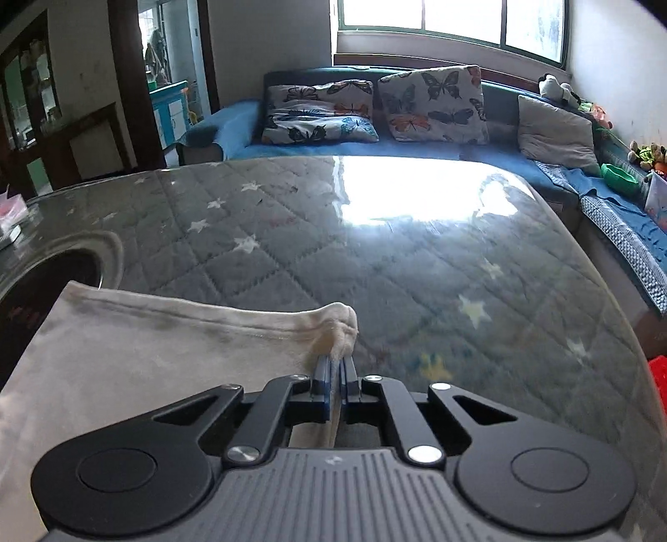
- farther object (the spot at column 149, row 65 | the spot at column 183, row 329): the spot at column 149, row 65
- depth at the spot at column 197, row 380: 0.14 metres
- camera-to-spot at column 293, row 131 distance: 1.39 metres
